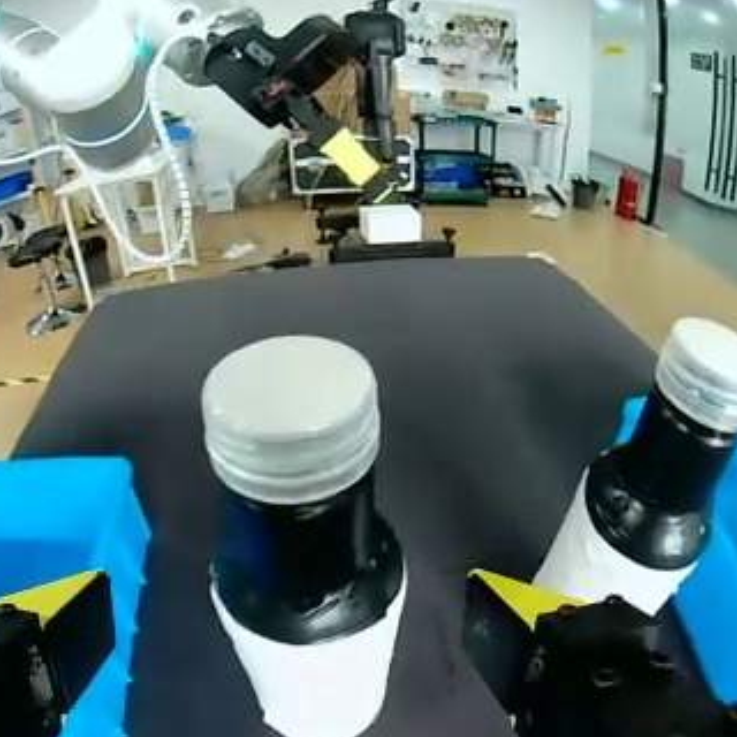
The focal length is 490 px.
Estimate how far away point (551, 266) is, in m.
0.657
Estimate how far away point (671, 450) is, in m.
0.127
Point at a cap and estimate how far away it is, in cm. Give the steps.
Location: (293, 424)
Endpoints: (206, 420), (378, 420)
Apparent size = 378 - 206 = 172 px
Physical size ≈ 3.6 cm
Depth = focal length · physical size / apparent size = 490 · 3.6 / 172 = 10.3 cm
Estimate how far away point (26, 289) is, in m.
2.687
